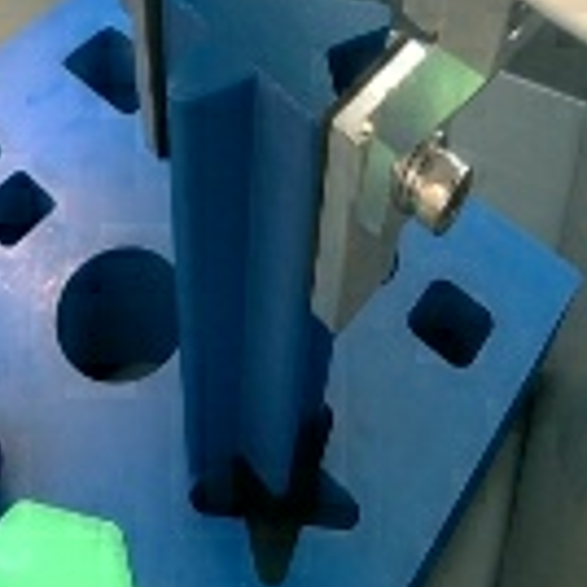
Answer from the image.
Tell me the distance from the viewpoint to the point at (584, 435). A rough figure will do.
It's about 24 cm away.

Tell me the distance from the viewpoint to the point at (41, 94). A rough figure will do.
It's about 27 cm away.

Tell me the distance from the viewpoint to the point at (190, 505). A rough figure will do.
It's about 19 cm away.

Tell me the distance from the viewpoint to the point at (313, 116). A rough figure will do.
It's about 11 cm away.

